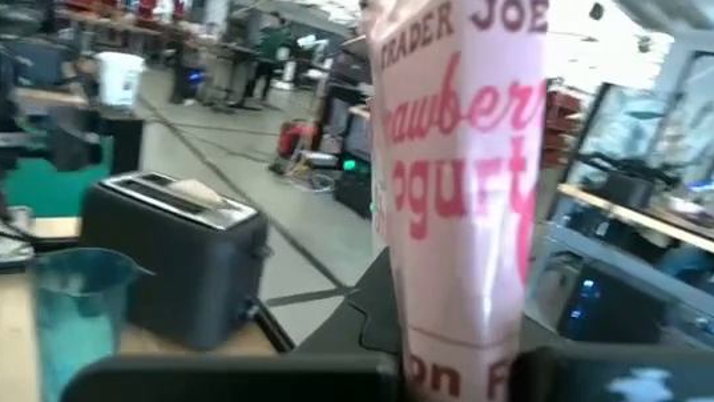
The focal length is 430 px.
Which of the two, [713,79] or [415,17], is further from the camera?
[713,79]

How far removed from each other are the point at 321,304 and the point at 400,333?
2309 millimetres

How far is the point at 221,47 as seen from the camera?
5.164 m

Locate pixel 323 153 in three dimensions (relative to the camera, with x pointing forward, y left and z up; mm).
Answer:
(4502, 347, 495)

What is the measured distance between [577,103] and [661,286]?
3.096 m

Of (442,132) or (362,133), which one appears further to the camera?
(362,133)

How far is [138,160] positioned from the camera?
2.555m

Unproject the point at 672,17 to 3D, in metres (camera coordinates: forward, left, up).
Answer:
(4.154, -3.067, 1.779)

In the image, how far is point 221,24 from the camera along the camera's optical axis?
199.73 inches

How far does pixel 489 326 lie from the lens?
0.194 ft

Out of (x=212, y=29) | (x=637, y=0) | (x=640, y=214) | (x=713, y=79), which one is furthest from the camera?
(x=212, y=29)

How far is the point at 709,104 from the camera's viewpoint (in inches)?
137.25

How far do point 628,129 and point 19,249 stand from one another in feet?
15.494

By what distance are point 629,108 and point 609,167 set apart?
1849 mm

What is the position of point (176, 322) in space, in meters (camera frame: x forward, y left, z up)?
(0.552, 0.232, -0.156)

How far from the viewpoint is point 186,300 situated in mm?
539

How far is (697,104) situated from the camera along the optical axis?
11.628 ft

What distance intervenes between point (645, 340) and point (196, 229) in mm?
2597

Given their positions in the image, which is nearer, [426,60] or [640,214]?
[426,60]

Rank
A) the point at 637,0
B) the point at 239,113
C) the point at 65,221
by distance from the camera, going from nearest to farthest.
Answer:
the point at 65,221 → the point at 637,0 → the point at 239,113

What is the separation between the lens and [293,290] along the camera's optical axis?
2352 millimetres

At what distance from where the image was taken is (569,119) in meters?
4.975

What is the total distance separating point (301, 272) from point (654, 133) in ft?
11.112
